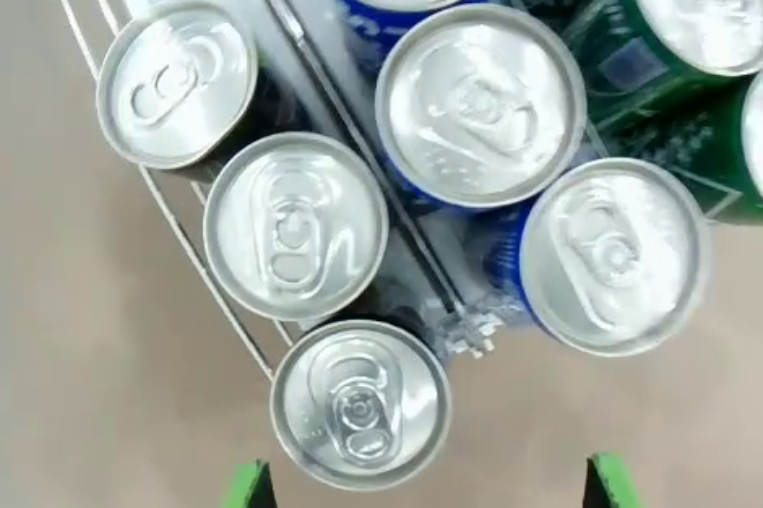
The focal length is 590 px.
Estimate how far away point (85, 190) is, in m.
0.27
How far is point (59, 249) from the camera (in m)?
0.28
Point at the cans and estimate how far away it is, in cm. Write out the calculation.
Pixel: (478, 106)
Edge pixels: (407, 36), (552, 180)
Size in the image = √((552 - 407)² + (180 - 36)²) = 204 px
Real size ≈ 5.2 cm
Depth = focal length · real size / size in the image = 590 · 5.2 / 204 = 15.0 cm
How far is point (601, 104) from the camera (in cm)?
19.9
